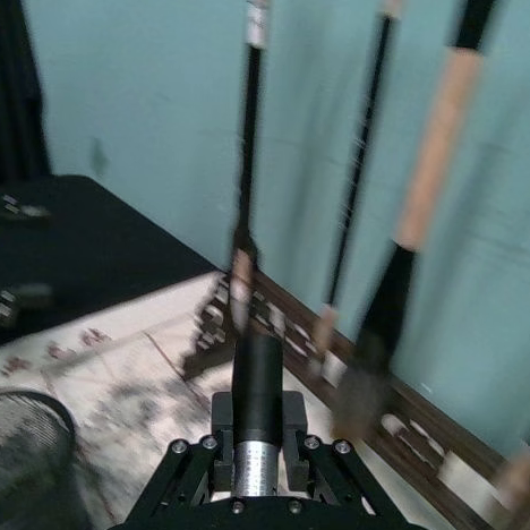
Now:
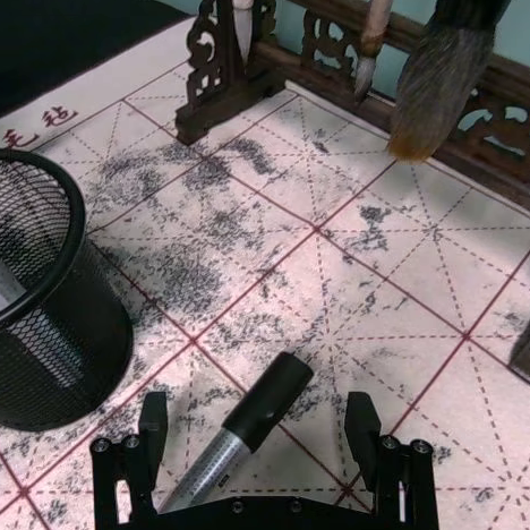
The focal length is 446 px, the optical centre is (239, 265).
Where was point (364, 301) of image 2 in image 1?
out of view
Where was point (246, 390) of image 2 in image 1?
out of view
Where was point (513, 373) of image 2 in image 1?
out of view
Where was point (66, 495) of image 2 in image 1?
out of view
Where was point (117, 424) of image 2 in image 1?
out of view
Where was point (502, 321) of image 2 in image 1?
out of view
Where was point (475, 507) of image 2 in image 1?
out of view
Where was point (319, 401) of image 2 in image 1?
out of view
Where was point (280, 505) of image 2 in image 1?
on the gripper
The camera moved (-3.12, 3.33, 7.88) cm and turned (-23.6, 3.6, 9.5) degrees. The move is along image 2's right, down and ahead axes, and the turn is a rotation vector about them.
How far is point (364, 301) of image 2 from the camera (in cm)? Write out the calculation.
Same point in image 1: out of view, so can't triangulate
Estimated depth ≈ 24.0 cm
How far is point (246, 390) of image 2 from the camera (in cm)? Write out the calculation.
Same point in image 1: out of view, so can't triangulate
Estimated depth ≈ 21.6 cm
